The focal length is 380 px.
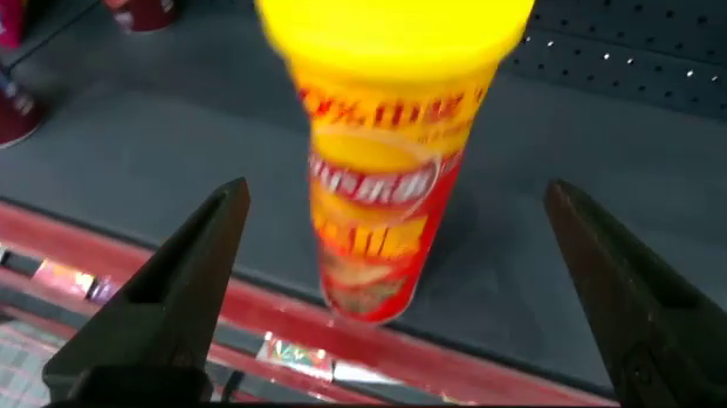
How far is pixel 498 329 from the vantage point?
252 millimetres

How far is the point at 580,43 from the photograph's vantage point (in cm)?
36.4

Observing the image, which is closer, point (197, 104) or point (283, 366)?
point (197, 104)

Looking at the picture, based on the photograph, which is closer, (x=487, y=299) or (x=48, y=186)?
(x=487, y=299)

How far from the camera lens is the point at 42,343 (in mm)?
1060

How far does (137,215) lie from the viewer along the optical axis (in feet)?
0.956

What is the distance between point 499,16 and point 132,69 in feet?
1.349

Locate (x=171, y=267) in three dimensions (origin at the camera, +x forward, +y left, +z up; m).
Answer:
(0.088, 0.043, -0.014)

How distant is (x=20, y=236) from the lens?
30.0cm

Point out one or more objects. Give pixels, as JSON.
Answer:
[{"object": "can", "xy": [384, 216]}]

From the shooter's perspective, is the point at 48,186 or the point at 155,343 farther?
the point at 48,186

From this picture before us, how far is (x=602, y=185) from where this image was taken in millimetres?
331

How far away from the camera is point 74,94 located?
36.2cm

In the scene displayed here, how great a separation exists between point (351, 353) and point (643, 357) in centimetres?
20.5

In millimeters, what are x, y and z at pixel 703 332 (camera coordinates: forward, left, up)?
(70, -62, -23)

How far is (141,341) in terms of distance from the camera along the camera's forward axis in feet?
0.226

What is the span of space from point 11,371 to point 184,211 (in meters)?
1.159

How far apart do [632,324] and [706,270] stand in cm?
29.0
